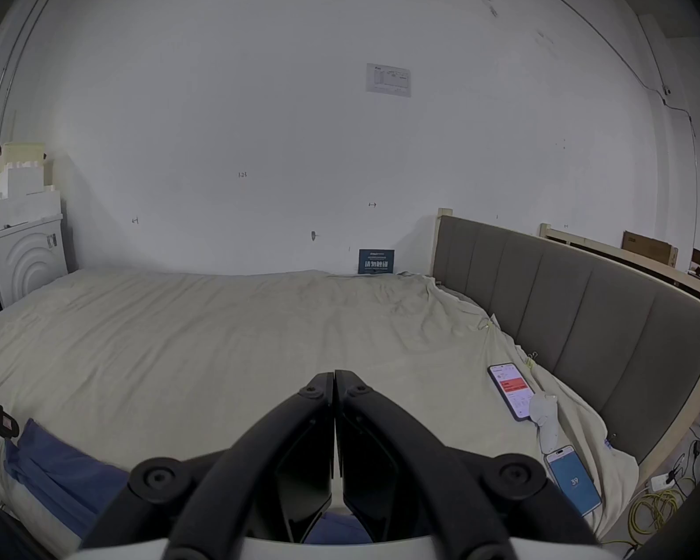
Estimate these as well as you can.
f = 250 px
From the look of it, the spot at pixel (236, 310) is 0.74 m from the camera.
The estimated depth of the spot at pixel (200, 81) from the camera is 0.80 m.
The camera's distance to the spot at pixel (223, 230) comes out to 1.07 m.
